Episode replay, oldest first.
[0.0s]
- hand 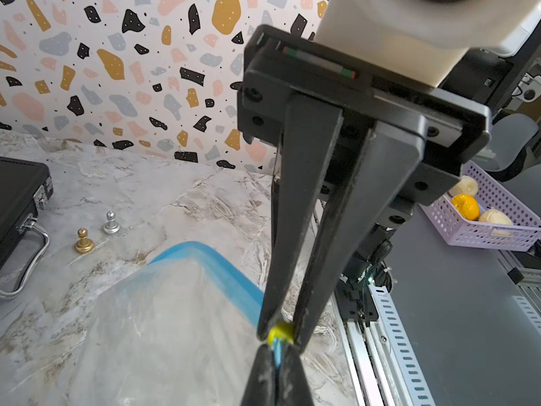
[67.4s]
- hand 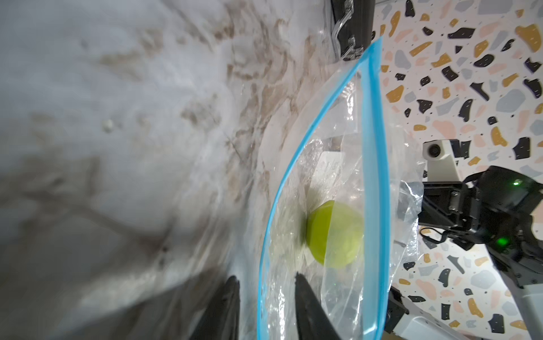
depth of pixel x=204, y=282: 7.9 cm
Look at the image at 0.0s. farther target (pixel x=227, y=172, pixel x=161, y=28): Pixel x=227, y=172
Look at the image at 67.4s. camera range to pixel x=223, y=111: 8.4 cm
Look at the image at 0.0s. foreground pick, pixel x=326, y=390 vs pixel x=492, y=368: Pixel x=326, y=390
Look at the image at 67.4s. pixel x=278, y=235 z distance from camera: 15.3 cm
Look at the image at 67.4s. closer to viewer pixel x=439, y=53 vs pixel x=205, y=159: Pixel x=205, y=159
